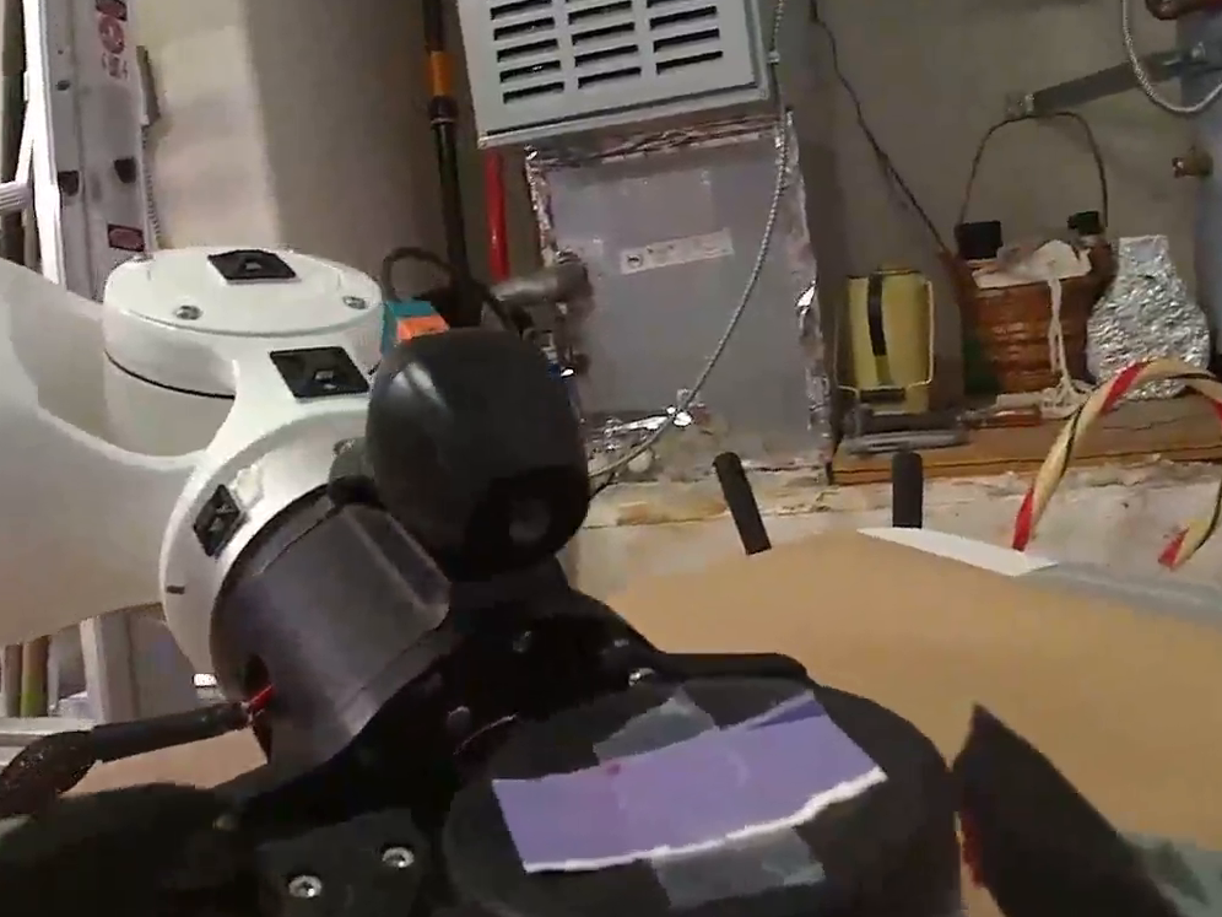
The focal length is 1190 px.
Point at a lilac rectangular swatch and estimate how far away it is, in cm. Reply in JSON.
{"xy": [756, 775], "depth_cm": 15.1}
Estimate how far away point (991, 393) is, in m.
1.590
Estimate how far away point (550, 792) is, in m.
0.154
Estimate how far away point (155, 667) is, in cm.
126.4
